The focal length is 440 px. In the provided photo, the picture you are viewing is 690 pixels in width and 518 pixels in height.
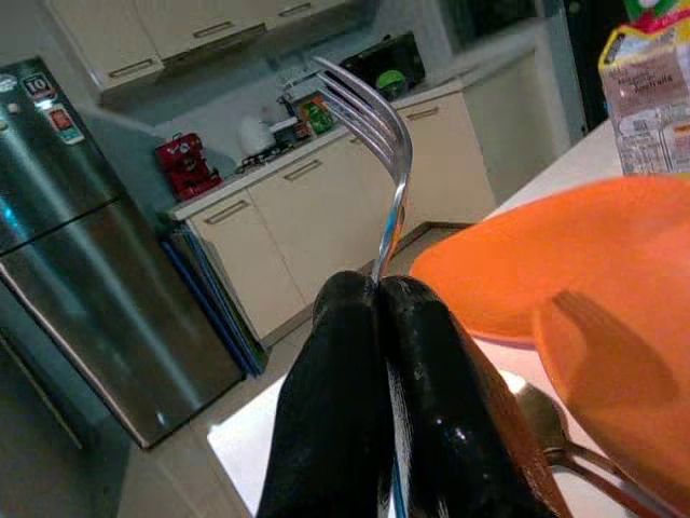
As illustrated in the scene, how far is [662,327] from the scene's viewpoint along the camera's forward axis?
202 mm

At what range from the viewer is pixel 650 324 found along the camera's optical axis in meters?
0.204

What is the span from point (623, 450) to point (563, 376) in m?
0.036

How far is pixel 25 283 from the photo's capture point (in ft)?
4.162

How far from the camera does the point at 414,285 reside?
91 mm

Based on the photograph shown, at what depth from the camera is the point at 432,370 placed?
0.215 feet

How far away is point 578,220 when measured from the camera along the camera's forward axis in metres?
0.364

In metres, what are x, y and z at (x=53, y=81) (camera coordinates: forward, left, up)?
(1.250, 0.830, 0.493)

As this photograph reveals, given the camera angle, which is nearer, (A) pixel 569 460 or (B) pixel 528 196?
(A) pixel 569 460

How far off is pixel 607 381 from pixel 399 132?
0.491ft

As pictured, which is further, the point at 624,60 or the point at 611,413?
the point at 624,60

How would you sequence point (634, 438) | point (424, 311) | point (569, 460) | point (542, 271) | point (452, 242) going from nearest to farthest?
point (424, 311) < point (634, 438) < point (569, 460) < point (542, 271) < point (452, 242)

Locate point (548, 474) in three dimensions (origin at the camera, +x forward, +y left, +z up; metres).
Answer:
(0.061, -0.029, -0.031)

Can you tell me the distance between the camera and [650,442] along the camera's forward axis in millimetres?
160

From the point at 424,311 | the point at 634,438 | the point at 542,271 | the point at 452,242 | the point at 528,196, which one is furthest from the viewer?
the point at 528,196

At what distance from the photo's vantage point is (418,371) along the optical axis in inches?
2.62

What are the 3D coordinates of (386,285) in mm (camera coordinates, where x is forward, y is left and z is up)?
(94, -9, -7)

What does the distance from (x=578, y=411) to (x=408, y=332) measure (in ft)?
0.444

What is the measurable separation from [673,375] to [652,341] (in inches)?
0.67

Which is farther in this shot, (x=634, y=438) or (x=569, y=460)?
(x=569, y=460)

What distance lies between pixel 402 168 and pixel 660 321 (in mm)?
169

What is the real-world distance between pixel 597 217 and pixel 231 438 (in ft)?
1.087

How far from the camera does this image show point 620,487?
0.574 feet
